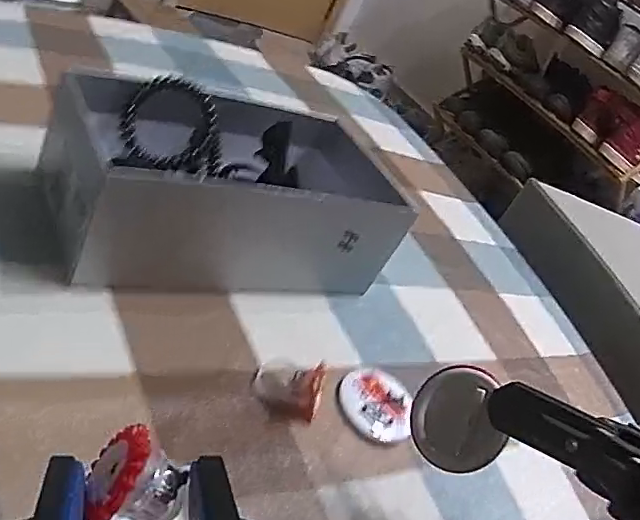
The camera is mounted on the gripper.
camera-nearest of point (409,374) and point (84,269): Point (84,269).
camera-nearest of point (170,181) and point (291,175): Point (170,181).
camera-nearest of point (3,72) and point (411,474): Point (411,474).
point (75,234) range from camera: 9.8 in.
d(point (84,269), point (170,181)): 2.2 in.
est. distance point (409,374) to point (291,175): 5.0 in.
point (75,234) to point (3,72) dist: 8.2 in.
